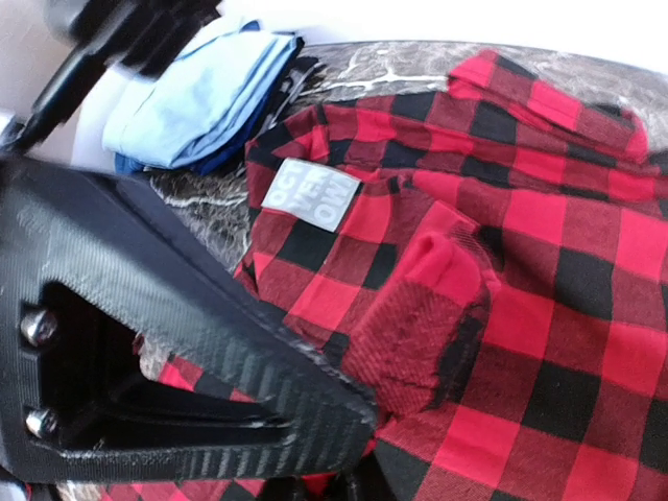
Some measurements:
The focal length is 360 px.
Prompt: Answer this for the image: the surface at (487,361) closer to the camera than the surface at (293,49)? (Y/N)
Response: Y

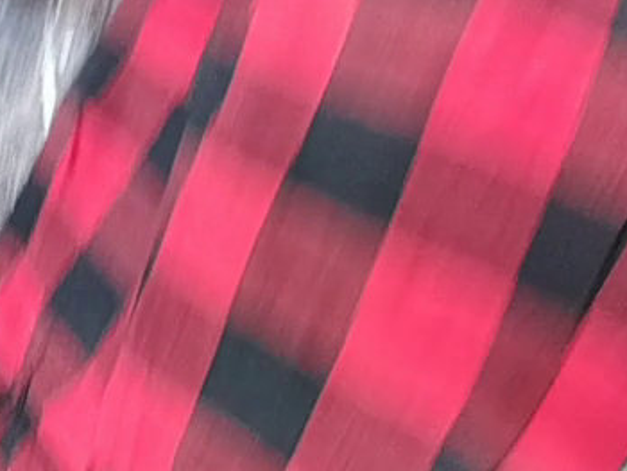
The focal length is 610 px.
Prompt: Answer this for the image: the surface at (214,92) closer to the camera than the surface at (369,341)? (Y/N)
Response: N

